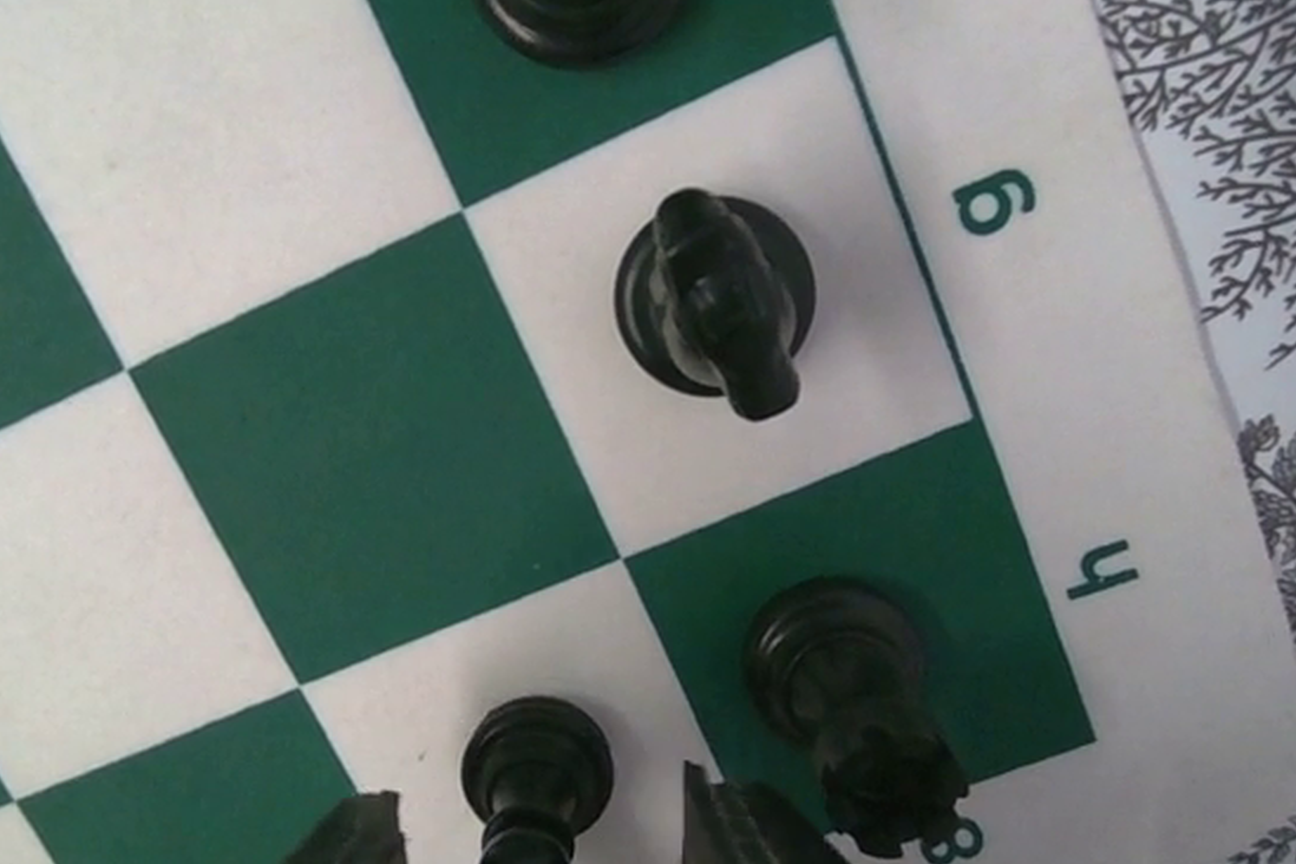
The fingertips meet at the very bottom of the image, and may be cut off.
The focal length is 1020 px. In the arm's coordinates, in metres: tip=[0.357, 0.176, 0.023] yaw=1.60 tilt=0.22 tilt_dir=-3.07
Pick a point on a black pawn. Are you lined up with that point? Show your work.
Black pawn: pixel (537, 754)
Where the gripper would land: (565, 846)
Gap right in the image: about -0.004 m
Gap up in the image: about 0.006 m
Image right, in the arm's axes = (cos(yaw), sin(yaw)) = (cos(1.60), sin(1.60)) = (-0.029, 1.000)
Image up, in the arm's axes = (-sin(yaw), cos(yaw)) = (-1.000, -0.029)
Move = gap right * image right + gap up * image up = -0.004 * (-0.029, 1.000) + 0.006 * (-1.000, -0.029) = (-0.006, -0.004) m
Goal = tip + move = (0.357, 0.176) + (-0.006, -0.004) = (0.351, 0.172) m
Length of the move = sqrt((-0.006)^2 + (-0.004)^2) = 0.007 m
Lined up (within 0.02 m)? 0.007 < 0.02, so yes
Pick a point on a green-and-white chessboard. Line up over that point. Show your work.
Green-and-white chessboard: pixel (119, 459)
Where the gripper would land: (565, 846)
Gap right in the image: about -0.045 m
Gap up in the image: about 0.035 m
Image right, in the arm's axes = (cos(yaw), sin(yaw)) = (cos(1.60), sin(1.60)) = (-0.029, 1.000)
Image up, in the arm's axes = (-sin(yaw), cos(yaw)) = (-1.000, -0.029)
Move = gap right * image right + gap up * image up = -0.045 * (-0.029, 1.000) + 0.035 * (-1.000, -0.029) = (-0.034, -0.046) m
Goal = tip + move = (0.357, 0.176) + (-0.034, -0.046) = (0.323, 0.130) m
Length of the move = sqrt((-0.034)^2 + (-0.046)^2) = 0.057 m
Lined up before the move (within 0.02 m)? 0.057 >= 0.02, so no
